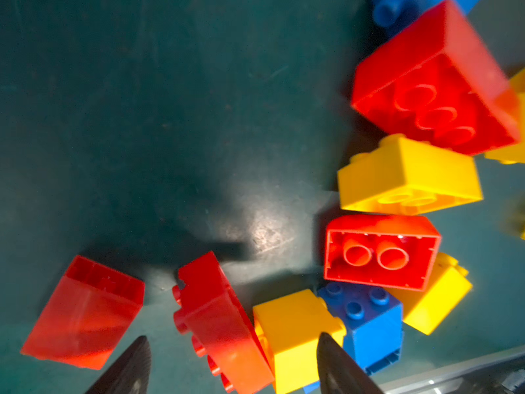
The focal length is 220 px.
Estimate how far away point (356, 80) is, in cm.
9.3
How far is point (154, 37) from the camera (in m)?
0.074
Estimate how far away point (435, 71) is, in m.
0.078
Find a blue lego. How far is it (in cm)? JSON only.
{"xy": [364, 305], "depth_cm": 12.2}
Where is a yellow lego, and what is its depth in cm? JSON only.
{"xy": [410, 178], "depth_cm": 8.4}
